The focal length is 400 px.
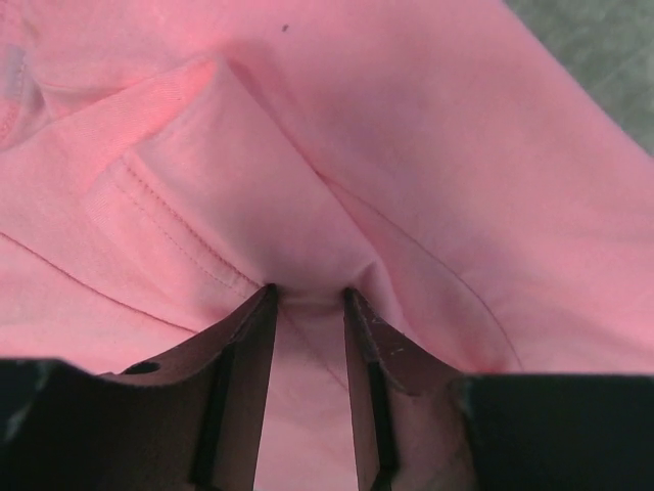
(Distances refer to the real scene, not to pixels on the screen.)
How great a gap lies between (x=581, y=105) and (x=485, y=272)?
0.212 feet

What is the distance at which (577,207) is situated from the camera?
0.143m

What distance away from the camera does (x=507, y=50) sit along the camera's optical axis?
4.77 inches

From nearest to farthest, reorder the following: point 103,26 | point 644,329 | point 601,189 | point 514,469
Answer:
point 514,469 < point 103,26 < point 601,189 < point 644,329

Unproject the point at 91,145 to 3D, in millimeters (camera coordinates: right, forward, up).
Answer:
(-78, 131, 34)

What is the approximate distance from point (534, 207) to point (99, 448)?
0.147m

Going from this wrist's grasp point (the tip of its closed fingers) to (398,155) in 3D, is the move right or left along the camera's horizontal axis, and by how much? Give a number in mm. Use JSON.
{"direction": "right", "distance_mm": 30}

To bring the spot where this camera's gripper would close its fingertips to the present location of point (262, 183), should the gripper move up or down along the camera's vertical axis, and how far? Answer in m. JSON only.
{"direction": "up", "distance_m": 0.039}

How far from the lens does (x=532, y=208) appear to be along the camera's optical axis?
0.144m

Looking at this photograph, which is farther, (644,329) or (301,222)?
(644,329)

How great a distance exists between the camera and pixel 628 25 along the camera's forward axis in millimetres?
118

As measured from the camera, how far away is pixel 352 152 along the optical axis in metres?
0.133

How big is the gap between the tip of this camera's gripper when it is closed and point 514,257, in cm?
7.8

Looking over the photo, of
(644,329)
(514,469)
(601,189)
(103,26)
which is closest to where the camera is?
(514,469)

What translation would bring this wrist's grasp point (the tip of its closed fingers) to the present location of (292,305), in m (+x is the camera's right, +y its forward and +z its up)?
(-0.007, 0.007, -0.005)

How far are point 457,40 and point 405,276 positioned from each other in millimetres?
82

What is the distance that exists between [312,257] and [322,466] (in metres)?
0.118

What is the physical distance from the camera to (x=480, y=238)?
14.8cm

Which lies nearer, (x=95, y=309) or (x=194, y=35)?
(x=194, y=35)

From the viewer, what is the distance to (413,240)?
14.9cm

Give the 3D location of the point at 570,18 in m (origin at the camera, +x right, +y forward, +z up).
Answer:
(0.073, 0.117, 0.068)

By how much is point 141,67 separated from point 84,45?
0.017 metres

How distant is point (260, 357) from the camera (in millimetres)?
116

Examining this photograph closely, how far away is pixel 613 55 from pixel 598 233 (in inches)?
2.39

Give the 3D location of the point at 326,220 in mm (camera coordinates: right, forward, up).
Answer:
(0, 140, 10)

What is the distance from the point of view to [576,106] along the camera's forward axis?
0.128 metres
